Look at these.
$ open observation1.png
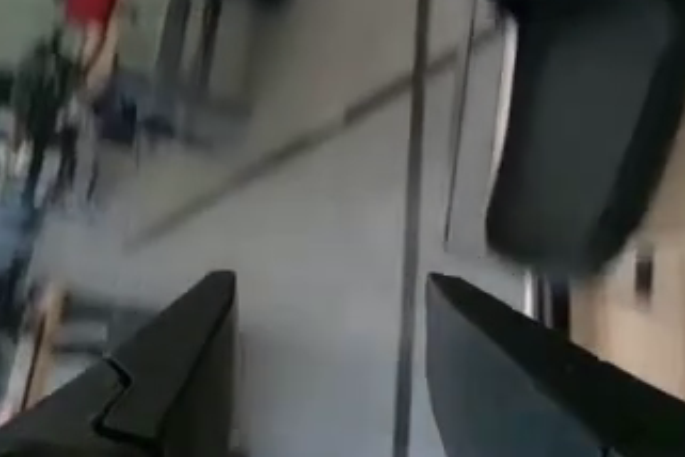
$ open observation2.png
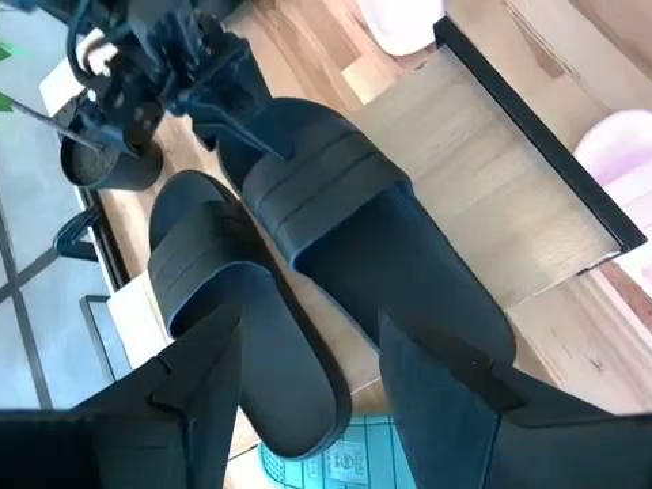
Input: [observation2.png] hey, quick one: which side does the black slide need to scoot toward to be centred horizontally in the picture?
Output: right
